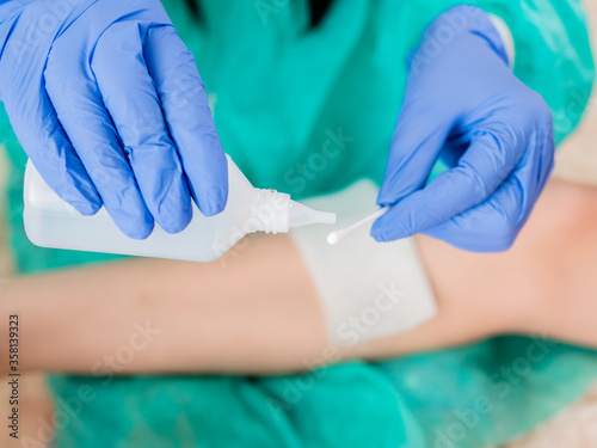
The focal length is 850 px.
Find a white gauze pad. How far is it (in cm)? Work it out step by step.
Pixel: (363, 272)
Edge pixels: (321, 196), (397, 333)
Apparent size = √((397 − 321)² + (333 − 196)²) = 157 px
True size ≈ 7.8 cm
Depth = focal length × true size / apparent size = 850 × 7.8 / 157 = 42.2 cm
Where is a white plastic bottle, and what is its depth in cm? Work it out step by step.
Pixel: (160, 243)
Edge pixels: (26, 226), (334, 219)
Apparent size = √((334 − 26)² + (226 − 219)²) = 308 px
True size ≈ 12.9 cm
Depth = focal length × true size / apparent size = 850 × 12.9 / 308 = 35.6 cm
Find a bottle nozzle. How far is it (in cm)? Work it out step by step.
Pixel: (308, 215)
Edge pixels: (289, 214), (334, 219)
Apparent size = √((334 − 289)² + (219 − 214)²) = 45 px
True size ≈ 1.9 cm
Depth = focal length × true size / apparent size = 850 × 1.9 / 45 = 35.9 cm
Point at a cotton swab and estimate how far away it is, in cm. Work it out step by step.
Pixel: (354, 227)
Edge pixels: (327, 241), (388, 208)
Apparent size = √((388 − 327)² + (241 − 208)²) = 69 px
True size ≈ 2.9 cm
Depth = focal length × true size / apparent size = 850 × 2.9 / 69 = 35.7 cm
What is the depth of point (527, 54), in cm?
48.7
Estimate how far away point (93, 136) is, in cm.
33.5
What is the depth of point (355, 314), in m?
0.42
